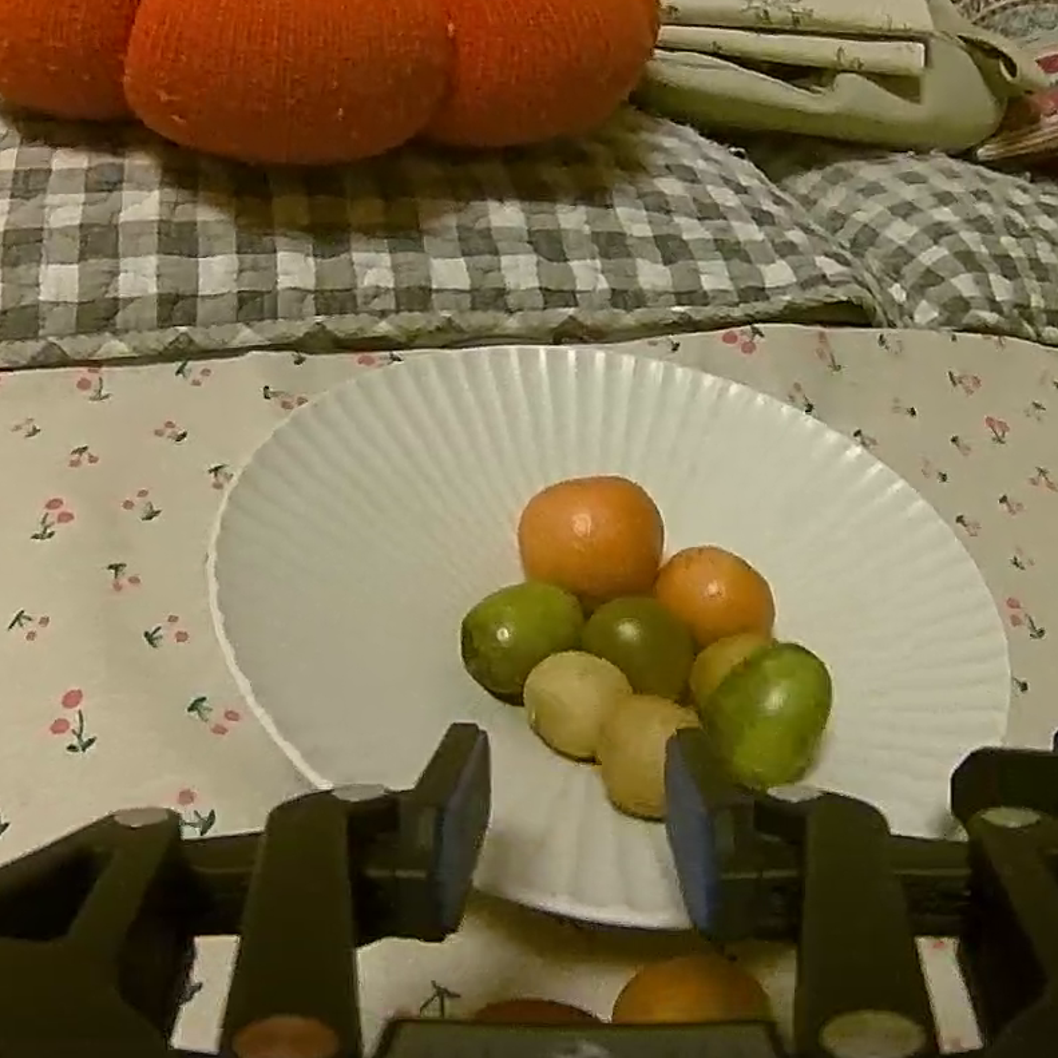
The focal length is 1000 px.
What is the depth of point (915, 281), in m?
0.503
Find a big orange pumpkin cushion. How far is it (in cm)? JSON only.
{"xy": [268, 18], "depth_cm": 32.1}
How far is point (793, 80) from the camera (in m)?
0.592
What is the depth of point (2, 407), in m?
0.313
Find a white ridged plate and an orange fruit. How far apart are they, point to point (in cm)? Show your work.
White ridged plate: at (372, 518), depth ≈ 27.5 cm
Orange fruit: at (587, 537), depth ≈ 26.8 cm
Offset in the image plane ≈ 6.0 cm
Depth offset = 27.5 - 26.8 = 0.7 cm
Distance = √(offset in the image plane² + depth offset²) = √(6.0² + 0.7²) = 6.0 cm
